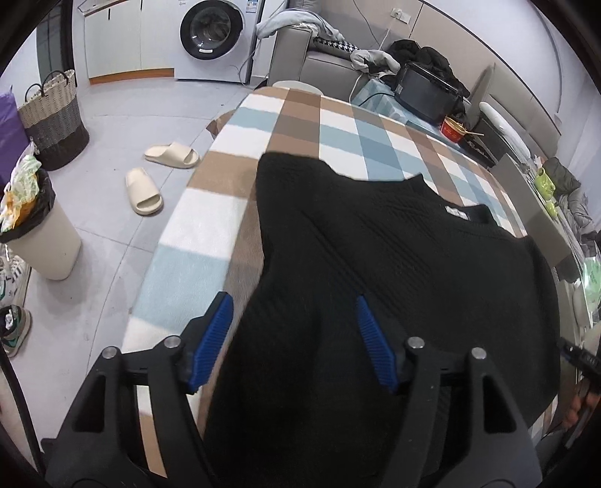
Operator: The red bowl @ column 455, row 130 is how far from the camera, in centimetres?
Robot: about 78.0 centimetres
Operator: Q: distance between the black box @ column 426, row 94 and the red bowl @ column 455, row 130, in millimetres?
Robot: about 205 millimetres
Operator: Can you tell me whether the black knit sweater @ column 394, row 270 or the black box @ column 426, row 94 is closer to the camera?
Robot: the black knit sweater
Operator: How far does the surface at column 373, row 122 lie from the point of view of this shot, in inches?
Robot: about 16.7 inches
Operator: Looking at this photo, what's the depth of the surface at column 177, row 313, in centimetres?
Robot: about 15.5 centimetres
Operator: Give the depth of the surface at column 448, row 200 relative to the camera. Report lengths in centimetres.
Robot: about 33.5 centimetres
